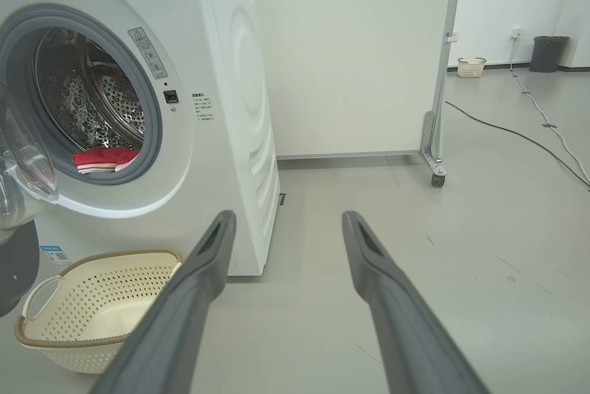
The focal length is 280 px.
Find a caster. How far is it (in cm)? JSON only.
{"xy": [436, 179], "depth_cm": 98.9}
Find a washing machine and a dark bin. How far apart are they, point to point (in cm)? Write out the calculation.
Washing machine: at (131, 68), depth: about 44.9 cm
Dark bin: at (550, 45), depth: about 221.3 cm
Gap across the image: about 282.5 cm
Depth gap = 221.3 - 44.9 = 176.4 cm
Distance = sqrt(gap across the image^2 + depth gap^2) = sqrt(282.5^2 + 176.4^2) = 333.1 cm
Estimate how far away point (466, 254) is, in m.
0.723
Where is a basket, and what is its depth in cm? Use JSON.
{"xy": [80, 328], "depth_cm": 60.0}
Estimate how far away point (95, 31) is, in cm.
41.9
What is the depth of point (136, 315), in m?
0.660
